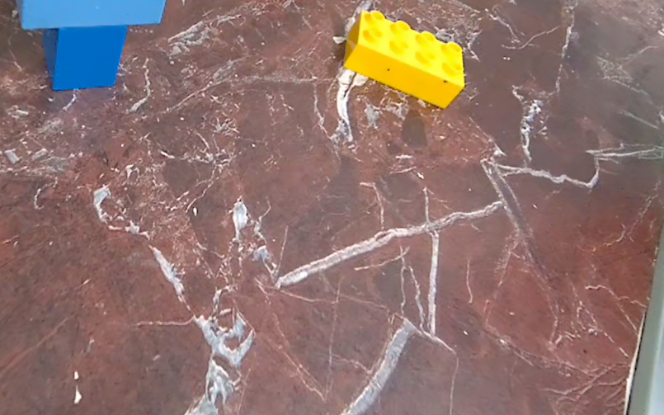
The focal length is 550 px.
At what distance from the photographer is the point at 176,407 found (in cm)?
20.1

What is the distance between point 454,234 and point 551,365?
0.06m

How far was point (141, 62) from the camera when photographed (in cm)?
27.5

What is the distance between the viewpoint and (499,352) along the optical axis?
28.5 cm

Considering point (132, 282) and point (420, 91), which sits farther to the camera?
point (420, 91)

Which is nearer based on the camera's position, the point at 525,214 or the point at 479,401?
the point at 479,401

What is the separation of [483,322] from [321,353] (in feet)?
0.28

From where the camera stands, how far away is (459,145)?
351mm

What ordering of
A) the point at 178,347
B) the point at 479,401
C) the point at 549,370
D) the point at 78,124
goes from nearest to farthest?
1. the point at 178,347
2. the point at 78,124
3. the point at 479,401
4. the point at 549,370

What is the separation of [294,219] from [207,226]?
44 millimetres

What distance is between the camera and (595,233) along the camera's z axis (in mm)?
359

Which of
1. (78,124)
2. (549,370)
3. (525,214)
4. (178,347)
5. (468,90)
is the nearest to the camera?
(178,347)

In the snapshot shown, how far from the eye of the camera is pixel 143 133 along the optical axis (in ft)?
0.83

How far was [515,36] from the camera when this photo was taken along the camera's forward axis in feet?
1.46

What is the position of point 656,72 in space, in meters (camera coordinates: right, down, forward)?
(0.225, -0.099, 0.495)

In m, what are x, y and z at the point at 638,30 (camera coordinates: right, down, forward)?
(0.229, -0.136, 0.523)

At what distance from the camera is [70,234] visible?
211 mm

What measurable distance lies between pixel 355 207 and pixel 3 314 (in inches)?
6.67

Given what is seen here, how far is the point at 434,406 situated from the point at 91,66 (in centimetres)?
19.8

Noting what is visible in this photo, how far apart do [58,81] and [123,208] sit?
0.227 ft

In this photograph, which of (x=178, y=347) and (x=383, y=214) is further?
(x=383, y=214)

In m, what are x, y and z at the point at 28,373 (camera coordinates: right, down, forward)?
(-0.104, 0.056, 0.180)

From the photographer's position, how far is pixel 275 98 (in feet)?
1.00
